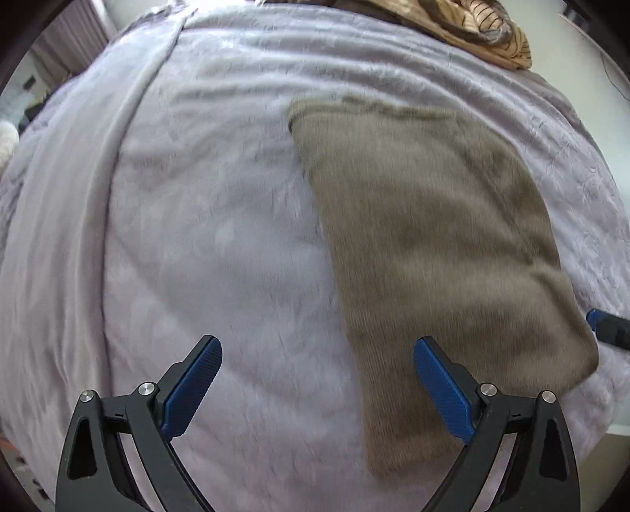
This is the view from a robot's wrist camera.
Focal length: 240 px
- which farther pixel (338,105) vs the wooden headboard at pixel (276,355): not in view
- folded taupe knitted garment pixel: (437,244)
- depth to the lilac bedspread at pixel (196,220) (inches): 7.4
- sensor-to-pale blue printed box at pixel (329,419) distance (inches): not in view
